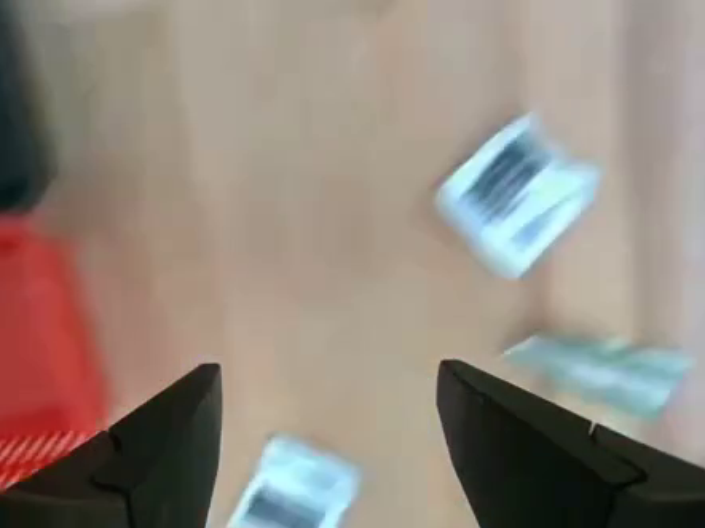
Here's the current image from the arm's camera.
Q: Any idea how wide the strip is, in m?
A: 0.032 m.
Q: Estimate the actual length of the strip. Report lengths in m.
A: 0.084 m.
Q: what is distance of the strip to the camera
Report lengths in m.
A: 0.241 m.
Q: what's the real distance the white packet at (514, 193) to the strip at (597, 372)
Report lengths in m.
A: 0.095 m.
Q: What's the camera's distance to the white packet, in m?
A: 0.223 m.
